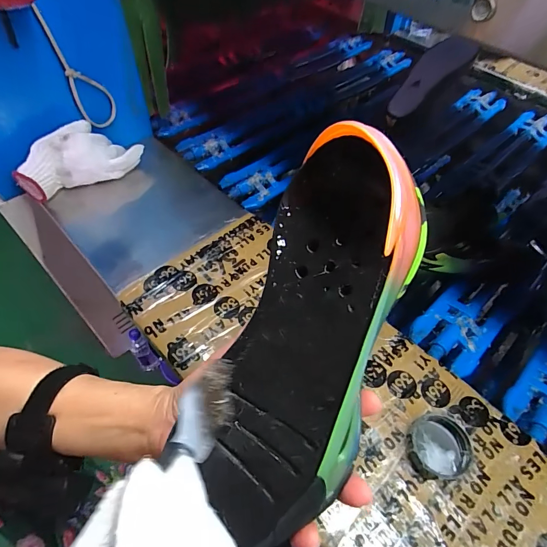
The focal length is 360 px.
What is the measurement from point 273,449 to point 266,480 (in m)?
0.017

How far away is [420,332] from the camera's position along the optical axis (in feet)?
1.670

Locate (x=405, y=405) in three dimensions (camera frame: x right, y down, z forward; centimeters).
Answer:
(15.1, 15.1, 41.5)

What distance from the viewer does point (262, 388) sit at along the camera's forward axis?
0.231 meters

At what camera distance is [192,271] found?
0.513 m

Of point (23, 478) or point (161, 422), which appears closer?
point (161, 422)

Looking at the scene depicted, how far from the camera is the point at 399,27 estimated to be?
104.8cm

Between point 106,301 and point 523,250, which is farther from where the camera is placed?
point 106,301

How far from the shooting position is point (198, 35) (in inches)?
37.09

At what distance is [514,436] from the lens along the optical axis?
40.1cm

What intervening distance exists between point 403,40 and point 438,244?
0.854 meters

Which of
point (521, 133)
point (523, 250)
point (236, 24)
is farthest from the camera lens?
point (236, 24)

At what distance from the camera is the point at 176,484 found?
0.180 metres

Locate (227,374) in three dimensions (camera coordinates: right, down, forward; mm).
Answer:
(-30, 66, 238)

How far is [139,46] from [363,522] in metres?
0.768

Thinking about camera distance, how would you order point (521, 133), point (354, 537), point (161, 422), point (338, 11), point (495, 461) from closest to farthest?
point (161, 422) < point (354, 537) < point (495, 461) < point (521, 133) < point (338, 11)

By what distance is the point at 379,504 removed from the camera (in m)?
0.355

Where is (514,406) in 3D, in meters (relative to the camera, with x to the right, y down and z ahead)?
(0.304, 0.168, 0.457)

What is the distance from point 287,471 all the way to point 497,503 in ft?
0.952

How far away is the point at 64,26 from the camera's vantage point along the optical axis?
597mm

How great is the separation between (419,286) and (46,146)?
73.4 centimetres

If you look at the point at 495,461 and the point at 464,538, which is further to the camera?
the point at 495,461

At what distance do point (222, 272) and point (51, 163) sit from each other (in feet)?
1.049
